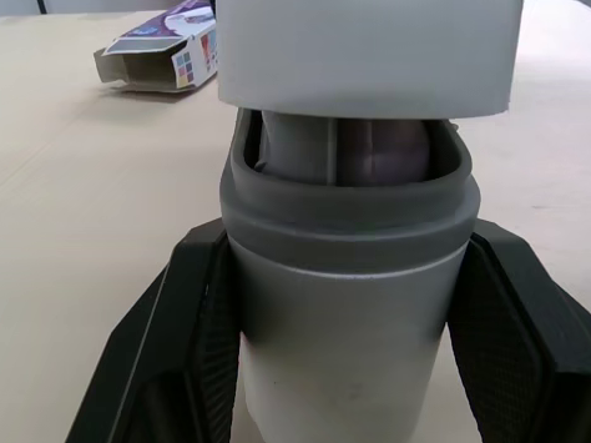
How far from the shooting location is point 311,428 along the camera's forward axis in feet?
0.302

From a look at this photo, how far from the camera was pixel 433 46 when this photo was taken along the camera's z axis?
0.060 meters

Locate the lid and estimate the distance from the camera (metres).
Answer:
[364,3], 0.058 metres

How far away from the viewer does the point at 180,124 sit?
0.306 metres

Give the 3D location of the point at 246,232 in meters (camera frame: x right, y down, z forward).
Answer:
(-0.007, 0.002, 0.073)

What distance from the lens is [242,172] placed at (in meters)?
0.072

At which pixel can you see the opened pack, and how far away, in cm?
(161, 50), 28.9 cm

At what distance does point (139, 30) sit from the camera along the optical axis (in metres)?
0.320

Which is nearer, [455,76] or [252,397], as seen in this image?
[455,76]

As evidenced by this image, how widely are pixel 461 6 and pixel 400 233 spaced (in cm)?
3.0

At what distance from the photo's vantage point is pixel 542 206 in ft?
0.674

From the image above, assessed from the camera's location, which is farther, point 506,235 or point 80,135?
point 80,135

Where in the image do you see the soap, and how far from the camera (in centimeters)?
[377,150], 6.9 centimeters

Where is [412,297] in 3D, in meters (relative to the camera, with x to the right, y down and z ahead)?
(0.017, 0.011, 0.073)

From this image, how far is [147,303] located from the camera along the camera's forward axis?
0.231 feet

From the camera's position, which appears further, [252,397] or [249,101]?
[252,397]

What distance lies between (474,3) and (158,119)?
0.281 m

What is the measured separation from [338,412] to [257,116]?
0.176ft

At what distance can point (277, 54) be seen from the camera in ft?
0.206
